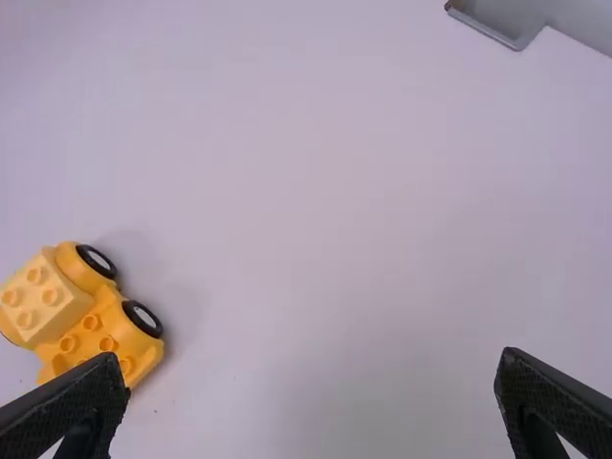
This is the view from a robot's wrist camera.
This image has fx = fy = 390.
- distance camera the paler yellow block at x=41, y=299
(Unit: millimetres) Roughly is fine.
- 194mm
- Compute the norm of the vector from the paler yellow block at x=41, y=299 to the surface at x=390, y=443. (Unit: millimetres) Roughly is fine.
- 192mm
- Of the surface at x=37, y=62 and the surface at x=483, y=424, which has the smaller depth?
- the surface at x=483, y=424
